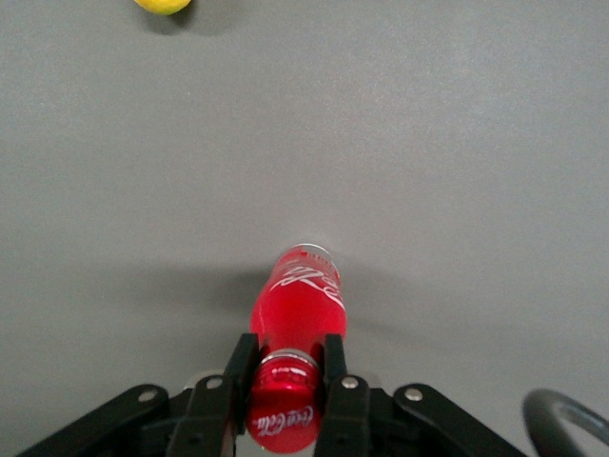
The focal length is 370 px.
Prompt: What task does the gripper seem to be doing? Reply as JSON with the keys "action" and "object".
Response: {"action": "grasping", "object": "red Coca-Cola bottle"}

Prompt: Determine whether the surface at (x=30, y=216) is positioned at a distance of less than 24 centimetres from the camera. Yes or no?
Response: no

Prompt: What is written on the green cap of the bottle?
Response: The cap is red, not green, and it has white Coca-Cola lettering on it.

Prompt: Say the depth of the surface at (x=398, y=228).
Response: 29.0 centimetres

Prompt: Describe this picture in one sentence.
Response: A black robotic gripper has its jaws around a red Coca-Cola bottle on a plain grey surface, with part of a yellow object at the top edge.

